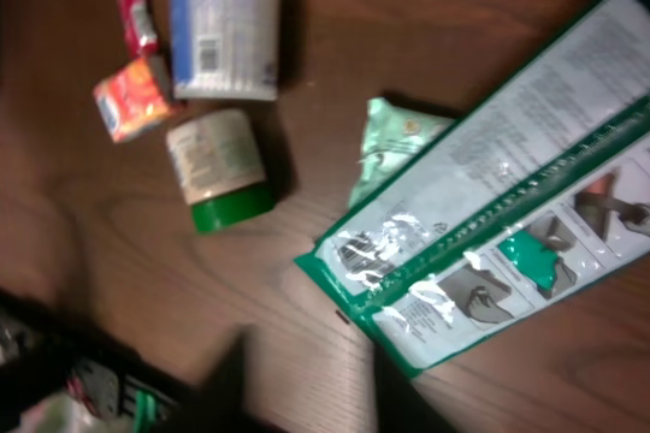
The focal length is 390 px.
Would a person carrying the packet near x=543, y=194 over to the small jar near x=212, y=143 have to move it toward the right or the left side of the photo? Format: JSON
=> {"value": "left"}
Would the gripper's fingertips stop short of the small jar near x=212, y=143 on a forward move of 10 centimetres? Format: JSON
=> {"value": true}
